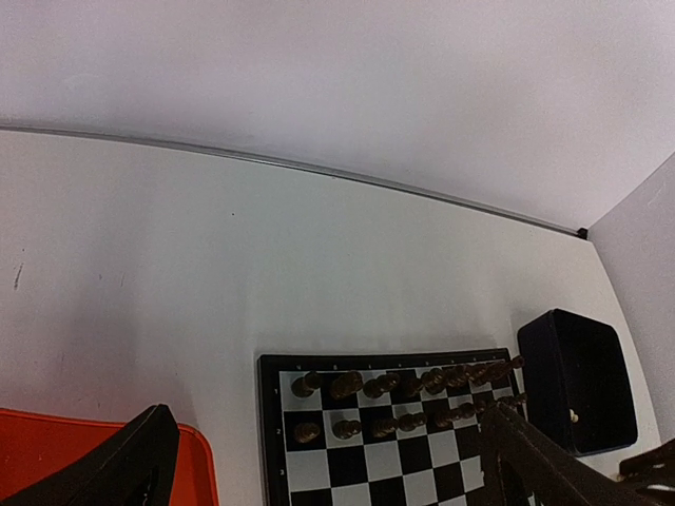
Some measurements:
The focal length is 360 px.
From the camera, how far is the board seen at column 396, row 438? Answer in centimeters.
26.9 centimeters
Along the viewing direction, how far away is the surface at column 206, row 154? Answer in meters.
0.390 meters
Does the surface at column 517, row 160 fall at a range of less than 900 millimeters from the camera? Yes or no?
Yes
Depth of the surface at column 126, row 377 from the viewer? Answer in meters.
0.235 meters
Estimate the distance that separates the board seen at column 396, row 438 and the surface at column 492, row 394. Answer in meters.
0.128 meters
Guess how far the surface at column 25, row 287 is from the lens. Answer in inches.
9.2 inches
